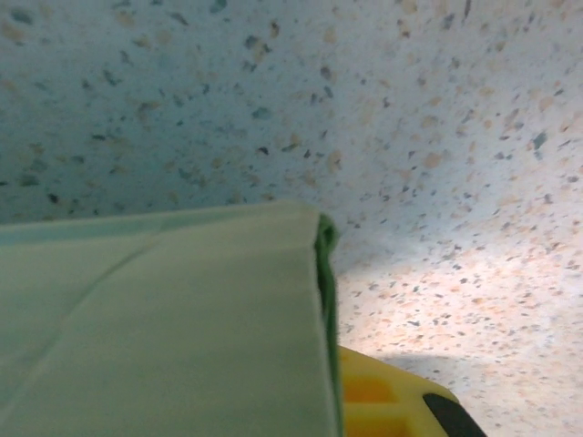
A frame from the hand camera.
I need to know if pixel column 461, row 328 is closer than 0.07 m to the camera. True or false?
False.
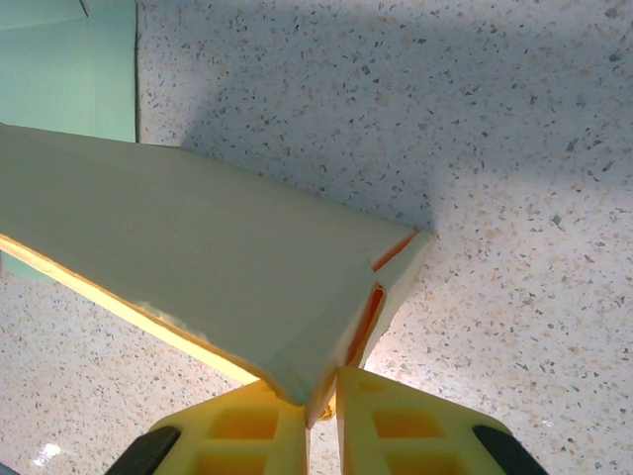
I need to know if pixel column 489, row 276 is closer than 0.4 m to the camera. True or false?
True.
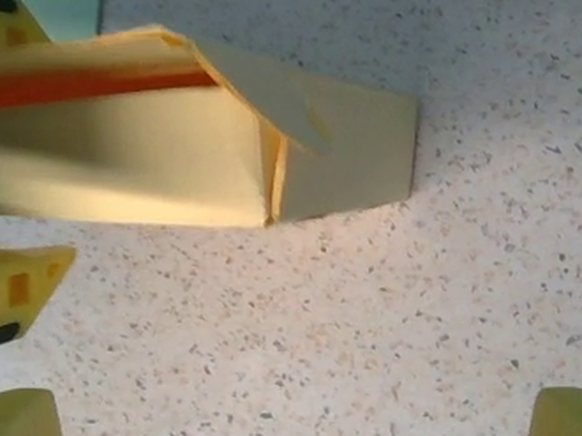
I need to know if pixel column 80, row 207 is closer than 0.1 m to the camera. True or false?
False.
